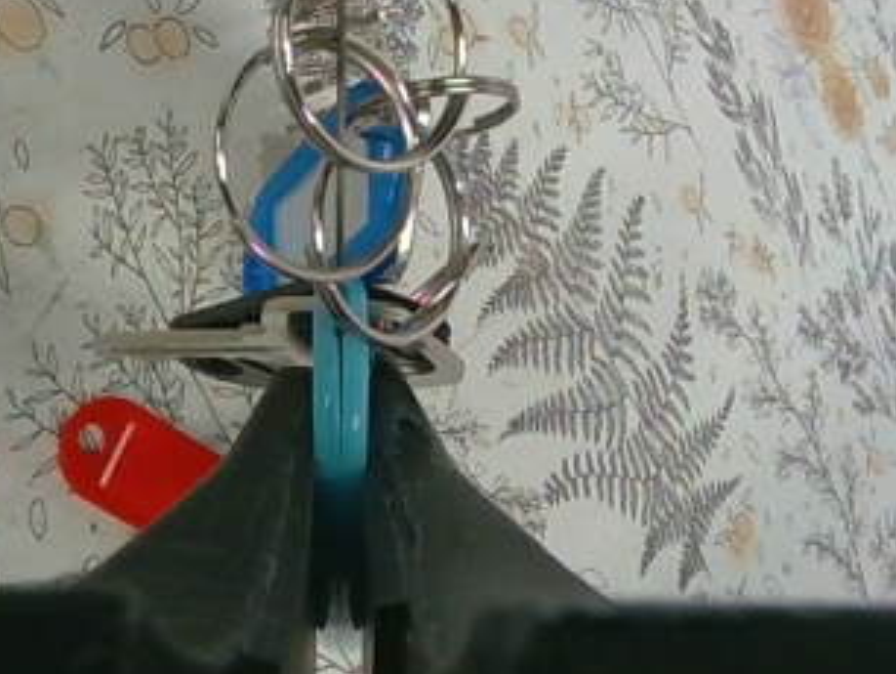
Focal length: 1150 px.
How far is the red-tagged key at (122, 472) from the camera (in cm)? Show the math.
Real size ≈ 2.1 cm
Opposite edges: (100, 509), (157, 417)
Apparent size = √((157 - 100)² + (509 - 417)²) = 108 px
Distance = focal length · real size / apparent size = 1150 · 2.1 / 108 = 22.4 cm
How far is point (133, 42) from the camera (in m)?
0.25
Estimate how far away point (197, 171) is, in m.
0.26
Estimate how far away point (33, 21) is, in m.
0.24
